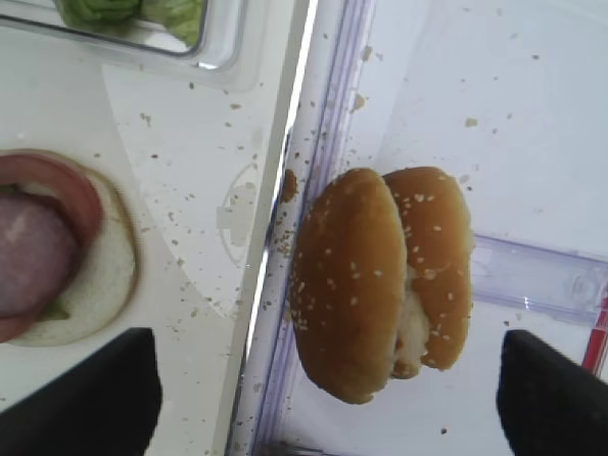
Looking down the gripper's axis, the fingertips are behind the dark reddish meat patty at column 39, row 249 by 10 cm.
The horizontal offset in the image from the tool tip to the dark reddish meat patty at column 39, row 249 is 12 cm to the left.
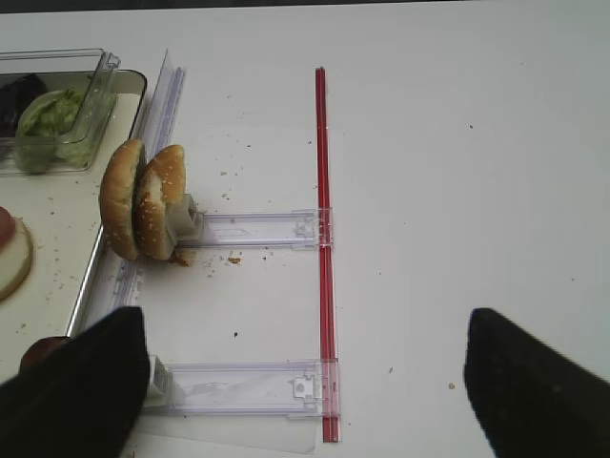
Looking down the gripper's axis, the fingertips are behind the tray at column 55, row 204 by 31 cm.
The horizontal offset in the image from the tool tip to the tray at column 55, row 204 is 23 cm to the left.
